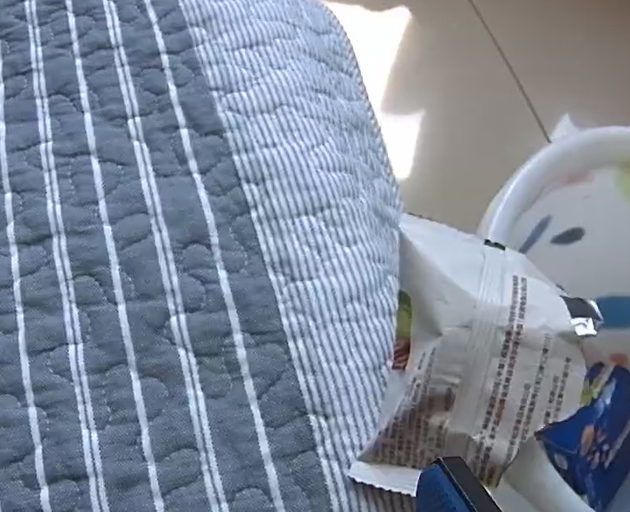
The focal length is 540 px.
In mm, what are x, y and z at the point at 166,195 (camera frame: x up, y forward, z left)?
(25, 237, 61)

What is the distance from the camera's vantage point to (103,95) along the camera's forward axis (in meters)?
0.245

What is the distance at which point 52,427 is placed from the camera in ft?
0.640

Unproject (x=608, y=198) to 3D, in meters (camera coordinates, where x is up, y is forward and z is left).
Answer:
(0.028, 0.254, -0.141)

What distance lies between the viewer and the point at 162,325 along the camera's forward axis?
8.59 inches

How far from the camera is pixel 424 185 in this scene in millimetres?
608

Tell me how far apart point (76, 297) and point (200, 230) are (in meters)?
0.057

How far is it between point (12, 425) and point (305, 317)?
0.396 ft

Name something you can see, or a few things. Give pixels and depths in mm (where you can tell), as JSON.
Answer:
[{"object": "white bag", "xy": [480, 360], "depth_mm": 174}, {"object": "blue packet", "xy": [599, 430]}]

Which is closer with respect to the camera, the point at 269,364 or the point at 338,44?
the point at 269,364

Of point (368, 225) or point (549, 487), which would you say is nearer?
point (549, 487)

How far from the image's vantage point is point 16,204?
225mm

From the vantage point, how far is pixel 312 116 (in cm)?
26.0

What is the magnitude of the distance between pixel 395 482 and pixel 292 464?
38 millimetres

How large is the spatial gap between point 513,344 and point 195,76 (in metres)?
0.177

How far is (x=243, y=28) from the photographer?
10.56 inches

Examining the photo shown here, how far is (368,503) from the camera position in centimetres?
19.8
